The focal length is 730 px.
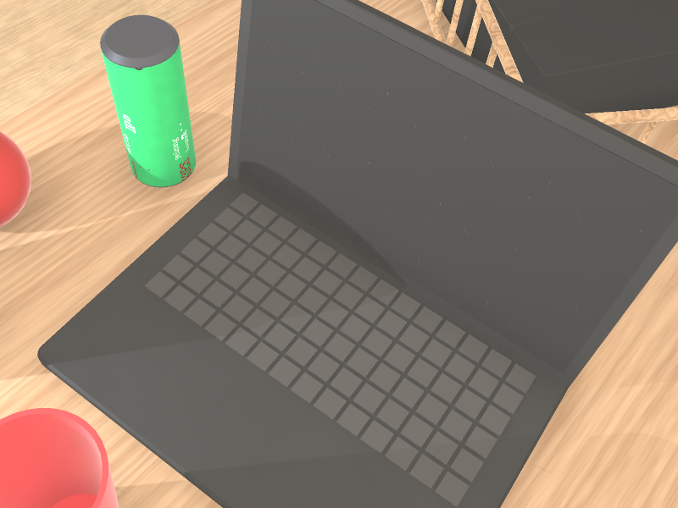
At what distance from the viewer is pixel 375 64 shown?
0.448m

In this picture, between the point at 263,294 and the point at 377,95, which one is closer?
the point at 377,95

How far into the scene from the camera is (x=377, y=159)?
490 mm

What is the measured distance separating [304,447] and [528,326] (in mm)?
171

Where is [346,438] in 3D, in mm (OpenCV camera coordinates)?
(5, 120, 474)

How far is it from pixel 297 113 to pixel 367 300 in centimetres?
14.3

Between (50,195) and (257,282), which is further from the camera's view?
(50,195)

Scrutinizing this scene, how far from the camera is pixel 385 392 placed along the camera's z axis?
1.621 ft

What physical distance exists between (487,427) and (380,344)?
92 mm

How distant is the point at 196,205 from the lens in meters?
0.573

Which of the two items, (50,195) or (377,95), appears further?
(50,195)

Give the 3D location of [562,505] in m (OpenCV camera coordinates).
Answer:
(0.144, 0.162, 0.471)

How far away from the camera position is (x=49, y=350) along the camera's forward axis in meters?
0.494

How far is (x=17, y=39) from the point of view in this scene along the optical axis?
2.012 meters

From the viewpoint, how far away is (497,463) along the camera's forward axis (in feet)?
1.547

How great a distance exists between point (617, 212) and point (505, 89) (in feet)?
0.307

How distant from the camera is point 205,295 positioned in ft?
1.724
